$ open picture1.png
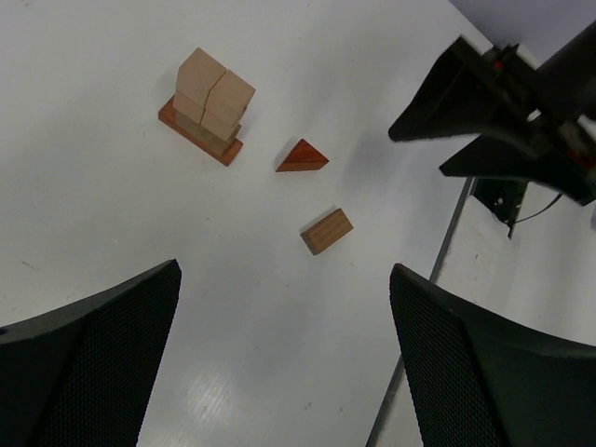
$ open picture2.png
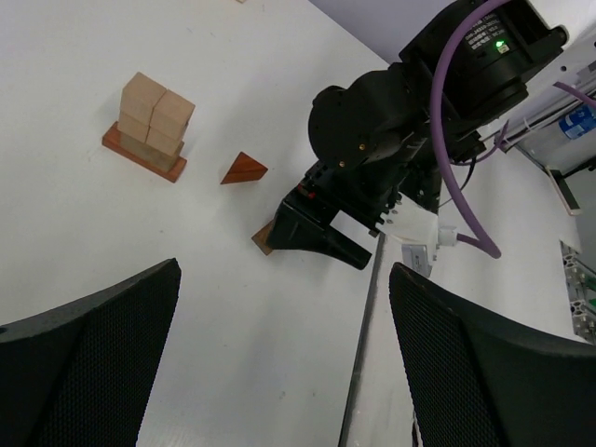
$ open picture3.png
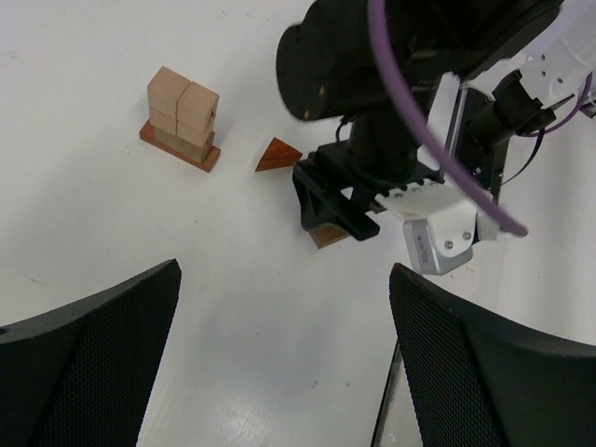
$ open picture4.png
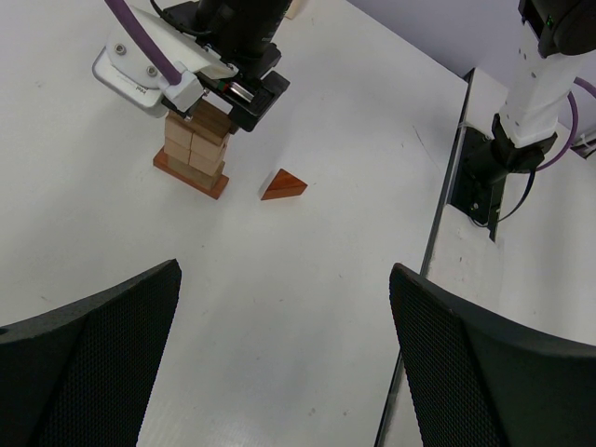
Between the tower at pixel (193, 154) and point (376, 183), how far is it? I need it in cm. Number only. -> 29.1
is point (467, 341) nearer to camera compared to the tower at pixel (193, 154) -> yes
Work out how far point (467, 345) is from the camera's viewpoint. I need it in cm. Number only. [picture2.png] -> 8.0
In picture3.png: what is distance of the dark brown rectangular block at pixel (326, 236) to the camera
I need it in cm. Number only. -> 38.8
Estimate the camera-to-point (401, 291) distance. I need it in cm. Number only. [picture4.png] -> 13.0
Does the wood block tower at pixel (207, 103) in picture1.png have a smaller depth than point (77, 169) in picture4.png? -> yes
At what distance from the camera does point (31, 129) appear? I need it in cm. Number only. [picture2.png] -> 37.6
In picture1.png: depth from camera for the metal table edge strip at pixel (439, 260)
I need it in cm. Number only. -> 50.7
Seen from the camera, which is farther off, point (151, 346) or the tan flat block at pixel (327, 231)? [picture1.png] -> tan flat block at pixel (327, 231)
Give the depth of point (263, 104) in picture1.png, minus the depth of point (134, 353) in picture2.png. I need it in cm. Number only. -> 33.6
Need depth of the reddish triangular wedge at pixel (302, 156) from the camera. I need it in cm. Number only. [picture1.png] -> 41.7
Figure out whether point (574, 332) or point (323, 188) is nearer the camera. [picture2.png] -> point (323, 188)
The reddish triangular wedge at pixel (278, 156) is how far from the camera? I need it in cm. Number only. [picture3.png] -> 44.7
